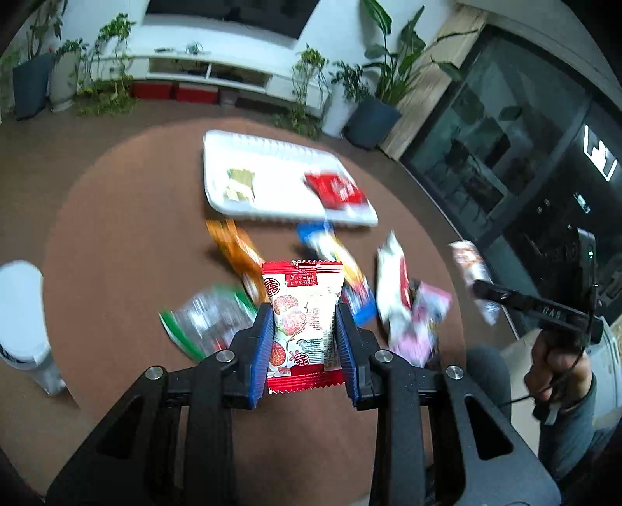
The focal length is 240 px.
Distance between the red packet located at column 335, row 189 and the white tray located at column 268, row 154 please
Answer: About 145 millimeters
Distance between the brown round table located at column 116, row 217 and the surface at column 124, row 313 please
Answer: About 127 millimeters
Distance between the surface at column 417, row 127 and the surface at column 485, row 302 please
Answer: About 2645 millimeters
Distance between the surface at column 121, row 311 and the surface at column 304, row 90 please
Answer: About 1949 millimeters
Distance between the surface at column 230, row 72 and the surface at column 237, row 65 please
Answer: About 181 millimeters
Which is further into the scene, the white tray located at column 268, row 154 or the surface at column 124, row 313?
Answer: The white tray located at column 268, row 154
Judging by depth only, is the surface at column 230, row 72 nearer to the viewer than the red packet located at column 335, row 189? True or false?
Answer: False
